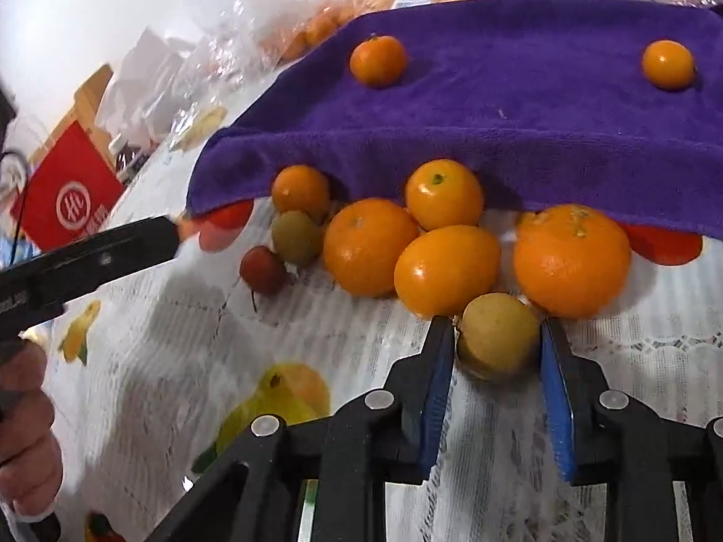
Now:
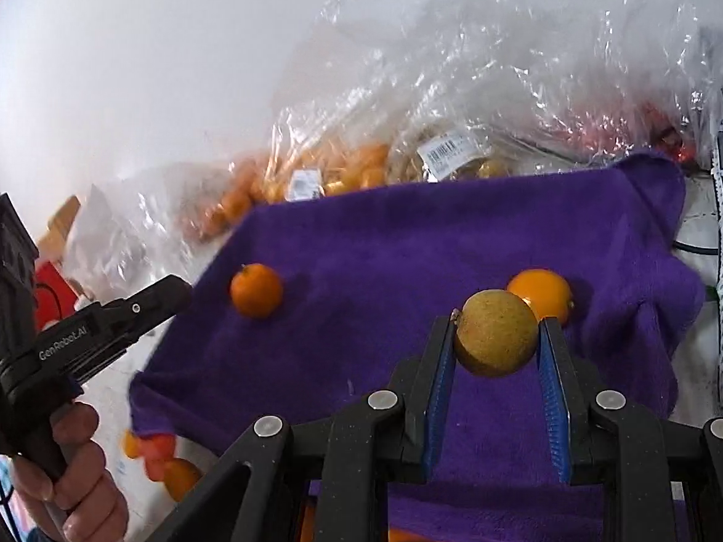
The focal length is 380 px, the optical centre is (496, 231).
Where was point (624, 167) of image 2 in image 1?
[714, 10]
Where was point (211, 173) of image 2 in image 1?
[299, 1]
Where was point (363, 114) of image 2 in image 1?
out of view
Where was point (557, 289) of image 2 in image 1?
[685, 55]
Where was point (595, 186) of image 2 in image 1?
[694, 16]
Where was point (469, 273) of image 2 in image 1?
[595, 57]
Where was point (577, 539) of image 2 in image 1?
out of view
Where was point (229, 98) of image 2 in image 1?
out of view
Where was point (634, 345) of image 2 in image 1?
out of view
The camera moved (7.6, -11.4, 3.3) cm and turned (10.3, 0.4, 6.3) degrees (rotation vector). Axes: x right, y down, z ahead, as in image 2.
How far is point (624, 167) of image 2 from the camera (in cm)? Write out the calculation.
In image 1: (714, 10)
Lens distortion: too large to triangulate
Depth ≈ 24.2 cm
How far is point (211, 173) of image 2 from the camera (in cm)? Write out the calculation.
In image 1: (299, 1)
Lens distortion: too large to triangulate
Depth ≈ 35.8 cm
